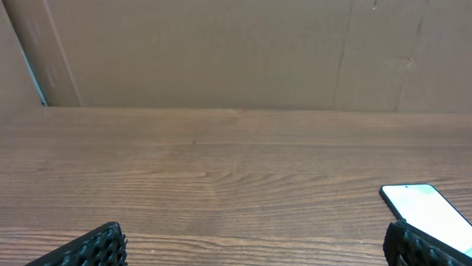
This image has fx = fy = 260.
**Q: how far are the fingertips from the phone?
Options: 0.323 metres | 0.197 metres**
0.323 metres

